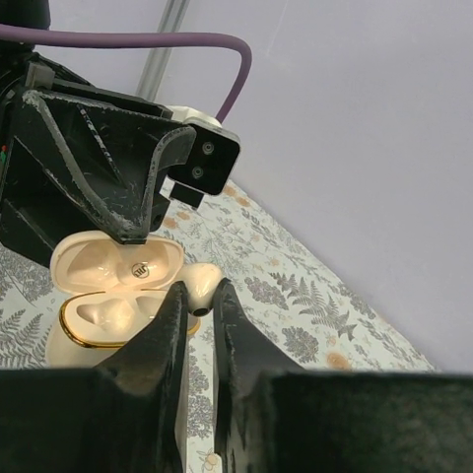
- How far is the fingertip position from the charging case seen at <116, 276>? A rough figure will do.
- 3 cm
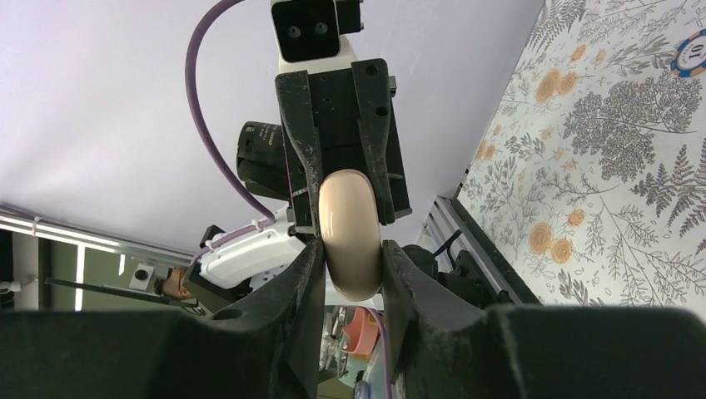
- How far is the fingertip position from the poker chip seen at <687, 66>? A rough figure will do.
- 35 cm
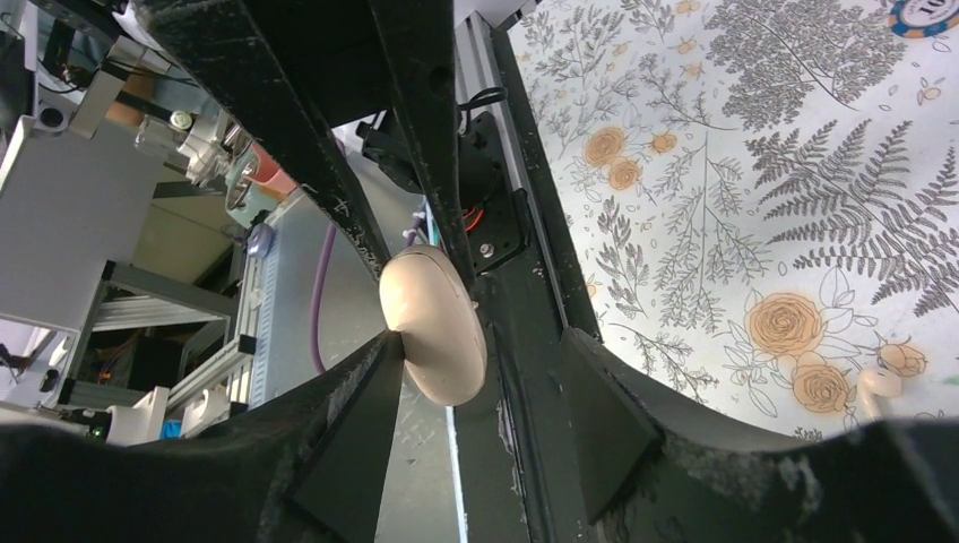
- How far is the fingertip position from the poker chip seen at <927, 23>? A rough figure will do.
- 36 cm
